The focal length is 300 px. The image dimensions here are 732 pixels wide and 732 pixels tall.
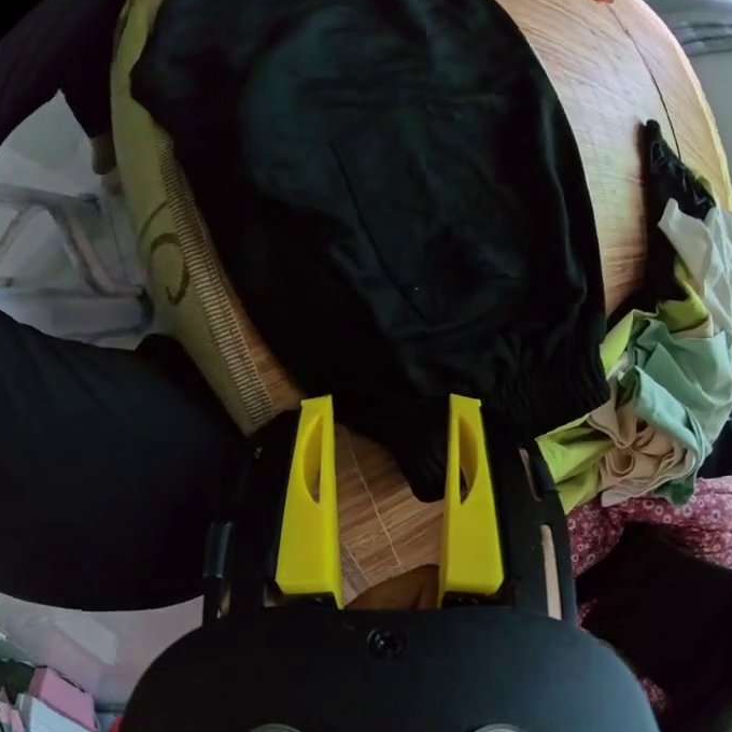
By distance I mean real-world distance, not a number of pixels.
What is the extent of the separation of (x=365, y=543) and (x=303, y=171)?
268 mm

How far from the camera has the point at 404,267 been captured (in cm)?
18.0

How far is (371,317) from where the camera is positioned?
166 mm

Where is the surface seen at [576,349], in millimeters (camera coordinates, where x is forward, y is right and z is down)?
(208, 170, -19)

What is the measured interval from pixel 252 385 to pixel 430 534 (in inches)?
8.16

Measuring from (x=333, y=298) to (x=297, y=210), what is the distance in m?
0.050

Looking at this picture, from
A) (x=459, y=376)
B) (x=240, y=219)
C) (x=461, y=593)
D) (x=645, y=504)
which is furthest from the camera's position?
(x=645, y=504)

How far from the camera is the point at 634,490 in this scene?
234mm

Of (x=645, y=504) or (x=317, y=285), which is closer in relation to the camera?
(x=317, y=285)

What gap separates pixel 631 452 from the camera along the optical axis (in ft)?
0.769

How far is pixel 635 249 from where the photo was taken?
0.285 meters

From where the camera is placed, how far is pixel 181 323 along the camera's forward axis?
0.605ft

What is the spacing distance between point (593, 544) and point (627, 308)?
30.8 centimetres

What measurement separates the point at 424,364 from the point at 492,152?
168 mm

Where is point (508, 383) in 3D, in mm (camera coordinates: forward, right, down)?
(200, 102, 11)

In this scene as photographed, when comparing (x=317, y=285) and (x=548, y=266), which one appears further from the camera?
(x=548, y=266)

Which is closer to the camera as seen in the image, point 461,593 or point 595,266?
point 461,593

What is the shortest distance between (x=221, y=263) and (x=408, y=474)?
179mm

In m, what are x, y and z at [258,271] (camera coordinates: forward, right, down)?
(0.156, -0.058, -0.052)

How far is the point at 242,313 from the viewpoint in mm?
168

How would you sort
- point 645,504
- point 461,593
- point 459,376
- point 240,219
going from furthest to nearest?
point 645,504, point 459,376, point 240,219, point 461,593

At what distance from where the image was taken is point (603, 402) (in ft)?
0.668

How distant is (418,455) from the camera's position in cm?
18.5
